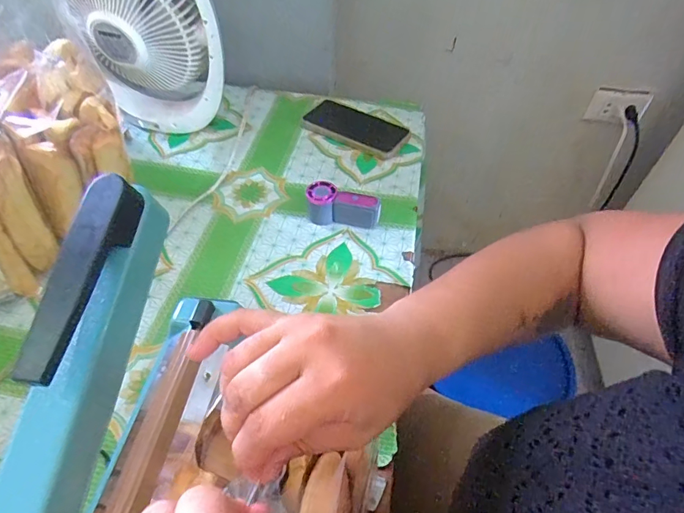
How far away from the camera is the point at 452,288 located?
0.905 feet

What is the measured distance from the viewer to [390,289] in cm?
50.0

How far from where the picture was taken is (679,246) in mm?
248

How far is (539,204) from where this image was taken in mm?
1197

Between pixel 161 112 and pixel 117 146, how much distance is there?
0.196 m

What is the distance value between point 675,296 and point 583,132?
911 millimetres

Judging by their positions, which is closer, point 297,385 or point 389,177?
point 297,385

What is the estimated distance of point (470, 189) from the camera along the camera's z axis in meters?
1.176

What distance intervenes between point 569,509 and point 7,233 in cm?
52.5

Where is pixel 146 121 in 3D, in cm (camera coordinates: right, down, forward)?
(-29.8, -20.6, 67.9)

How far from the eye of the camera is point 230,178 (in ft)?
2.066

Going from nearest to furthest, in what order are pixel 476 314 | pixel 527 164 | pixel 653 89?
pixel 476 314 < pixel 653 89 < pixel 527 164

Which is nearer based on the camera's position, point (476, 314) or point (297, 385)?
point (297, 385)

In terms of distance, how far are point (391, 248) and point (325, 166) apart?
0.176 meters

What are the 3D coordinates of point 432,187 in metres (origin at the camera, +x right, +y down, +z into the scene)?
(0.238, -0.183, 1.175)

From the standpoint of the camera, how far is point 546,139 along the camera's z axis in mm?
1035

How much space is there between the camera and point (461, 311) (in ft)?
0.862

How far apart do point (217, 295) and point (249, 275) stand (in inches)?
1.68

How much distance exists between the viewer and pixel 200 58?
594mm

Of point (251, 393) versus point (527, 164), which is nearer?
point (251, 393)

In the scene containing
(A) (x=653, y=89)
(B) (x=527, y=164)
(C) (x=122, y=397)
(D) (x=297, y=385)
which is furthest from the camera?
(B) (x=527, y=164)

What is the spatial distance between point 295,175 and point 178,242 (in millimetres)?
186

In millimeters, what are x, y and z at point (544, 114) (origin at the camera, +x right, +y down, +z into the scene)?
(444, -311, 978)
